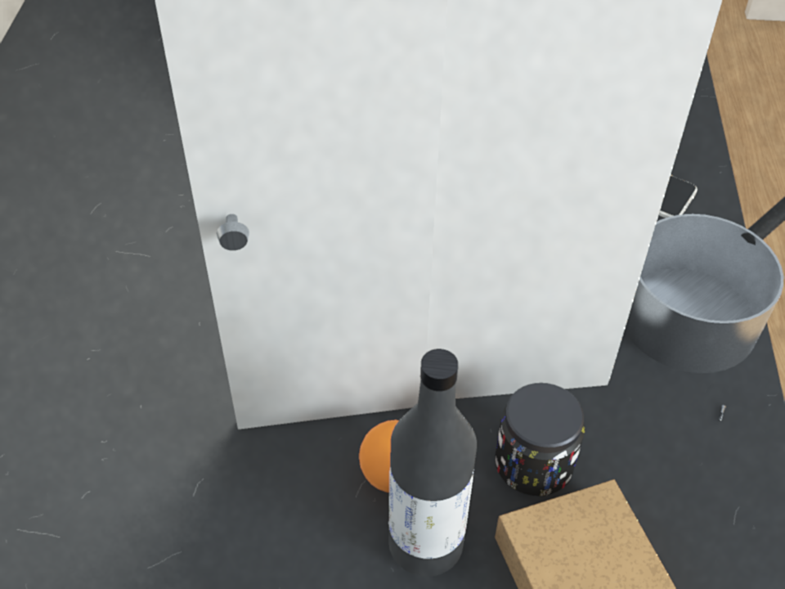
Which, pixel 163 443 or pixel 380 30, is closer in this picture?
pixel 380 30

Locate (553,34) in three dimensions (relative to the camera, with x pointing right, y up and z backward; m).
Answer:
(0.125, 0.202, -0.769)

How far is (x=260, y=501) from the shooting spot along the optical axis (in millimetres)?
1040

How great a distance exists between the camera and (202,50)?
725 millimetres

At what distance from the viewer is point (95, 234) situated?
129.3 centimetres

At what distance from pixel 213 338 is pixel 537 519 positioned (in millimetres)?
445

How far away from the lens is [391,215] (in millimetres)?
883

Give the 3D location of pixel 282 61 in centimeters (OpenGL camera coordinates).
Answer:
(-8.2, 17.4, -74.3)

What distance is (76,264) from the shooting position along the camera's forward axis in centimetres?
125.8

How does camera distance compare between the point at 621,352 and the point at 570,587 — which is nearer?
the point at 570,587

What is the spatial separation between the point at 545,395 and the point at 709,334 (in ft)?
0.724

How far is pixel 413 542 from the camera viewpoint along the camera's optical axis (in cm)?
93.9

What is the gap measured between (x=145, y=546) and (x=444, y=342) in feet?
1.215

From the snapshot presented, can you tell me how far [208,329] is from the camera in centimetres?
119.1

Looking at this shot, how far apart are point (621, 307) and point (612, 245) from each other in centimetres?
10.0

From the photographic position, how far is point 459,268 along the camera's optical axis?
96.2 cm

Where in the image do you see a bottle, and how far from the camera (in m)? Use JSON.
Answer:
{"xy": [431, 473], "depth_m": 0.843}

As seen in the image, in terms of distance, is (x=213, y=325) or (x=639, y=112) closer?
(x=639, y=112)
